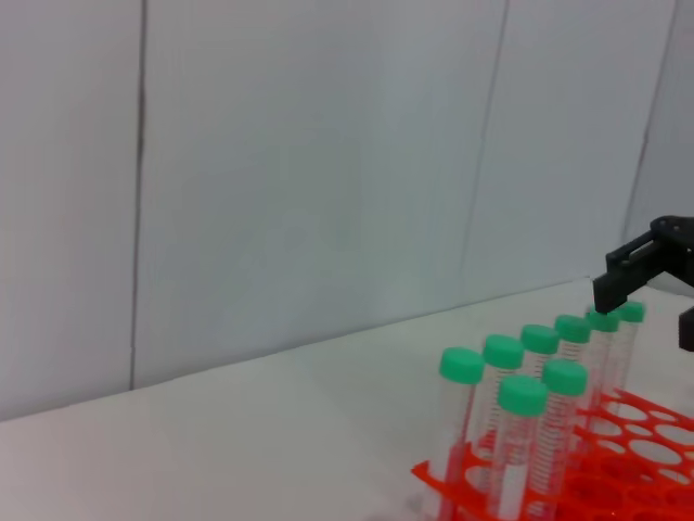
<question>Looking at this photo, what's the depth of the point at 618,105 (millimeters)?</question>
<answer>Estimated at 860 mm.</answer>
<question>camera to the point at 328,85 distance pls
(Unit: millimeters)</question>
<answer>551 mm from the camera.</answer>
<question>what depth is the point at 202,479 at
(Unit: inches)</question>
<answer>Somewhere near 16.0 in.</answer>
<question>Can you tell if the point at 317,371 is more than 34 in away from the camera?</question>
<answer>nope</answer>
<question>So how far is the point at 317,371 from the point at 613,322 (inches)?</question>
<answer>Looks like 9.9 in.</answer>
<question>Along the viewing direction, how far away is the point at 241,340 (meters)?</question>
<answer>Looks like 0.577 m.</answer>
